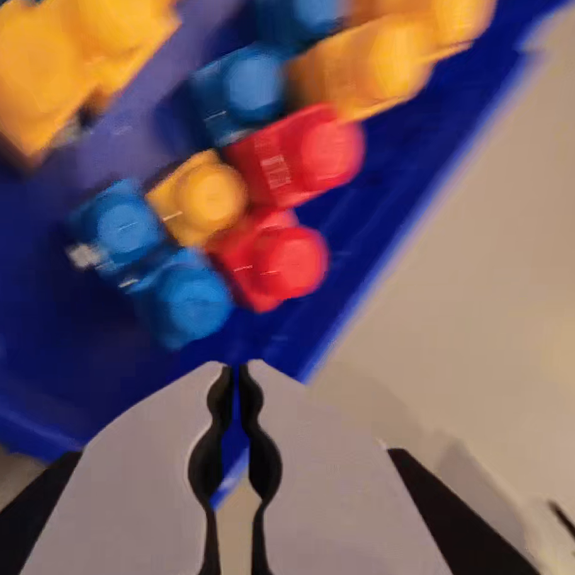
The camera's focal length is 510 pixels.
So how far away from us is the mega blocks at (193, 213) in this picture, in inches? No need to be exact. About 9 in
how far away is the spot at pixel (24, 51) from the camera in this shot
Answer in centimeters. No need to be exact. About 16 cm
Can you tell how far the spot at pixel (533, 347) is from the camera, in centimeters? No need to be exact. About 46 cm
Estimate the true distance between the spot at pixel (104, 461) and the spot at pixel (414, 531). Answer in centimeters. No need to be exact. About 6 cm
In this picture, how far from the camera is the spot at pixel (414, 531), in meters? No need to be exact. About 0.08 m
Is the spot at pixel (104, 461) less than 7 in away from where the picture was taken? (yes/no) Yes
